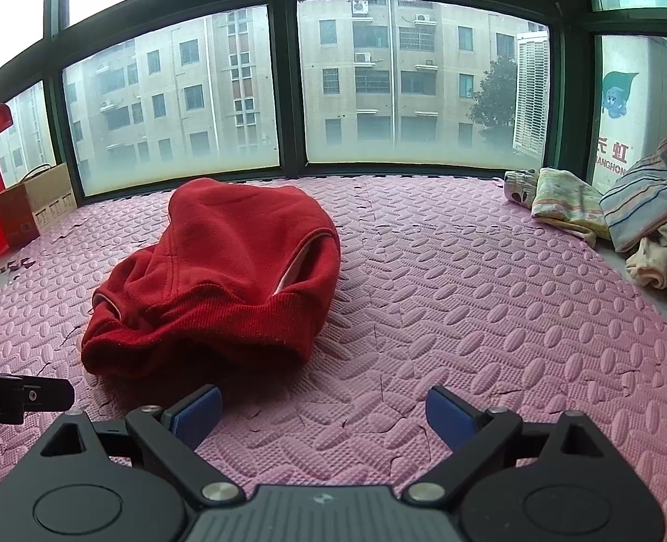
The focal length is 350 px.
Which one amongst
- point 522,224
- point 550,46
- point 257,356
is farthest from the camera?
point 550,46

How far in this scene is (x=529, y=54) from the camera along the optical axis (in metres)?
0.58

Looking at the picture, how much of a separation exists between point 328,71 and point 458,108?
28.3 centimetres

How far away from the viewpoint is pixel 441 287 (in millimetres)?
308

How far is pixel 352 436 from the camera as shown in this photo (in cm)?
17.6

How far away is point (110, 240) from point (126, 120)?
15.79 inches

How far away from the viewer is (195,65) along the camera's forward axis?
627 millimetres

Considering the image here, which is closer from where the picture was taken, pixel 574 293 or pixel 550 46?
pixel 574 293

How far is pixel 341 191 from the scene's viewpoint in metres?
0.59

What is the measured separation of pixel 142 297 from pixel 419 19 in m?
0.71

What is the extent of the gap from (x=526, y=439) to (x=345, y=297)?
0.754ft

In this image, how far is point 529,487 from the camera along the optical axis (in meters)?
0.05

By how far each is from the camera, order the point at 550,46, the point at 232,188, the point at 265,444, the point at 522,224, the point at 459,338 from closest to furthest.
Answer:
the point at 265,444 < the point at 459,338 < the point at 232,188 < the point at 522,224 < the point at 550,46

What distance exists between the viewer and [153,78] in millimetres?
635

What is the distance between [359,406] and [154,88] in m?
0.80

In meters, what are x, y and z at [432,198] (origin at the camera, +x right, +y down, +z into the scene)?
(0.162, -0.121, 0.554)

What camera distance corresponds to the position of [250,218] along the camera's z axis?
0.32 m

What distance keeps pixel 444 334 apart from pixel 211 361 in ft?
0.56

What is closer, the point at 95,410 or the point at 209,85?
the point at 95,410

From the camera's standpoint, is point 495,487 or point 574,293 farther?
point 574,293

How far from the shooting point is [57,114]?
2.025 feet

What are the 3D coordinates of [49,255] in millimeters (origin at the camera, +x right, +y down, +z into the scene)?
(-490, -41, 463)

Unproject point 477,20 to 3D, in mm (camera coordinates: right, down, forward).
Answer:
(304, -538, 557)
